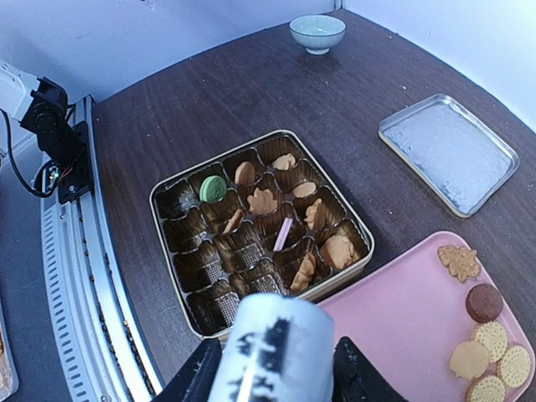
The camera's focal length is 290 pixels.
In centimeters, what are the coordinates of the tan cookie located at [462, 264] in a camera-aligned frame (x right, y down, z forward) whose origin is the gripper's fingertip point?
(20.6, 1.6, 16.5)
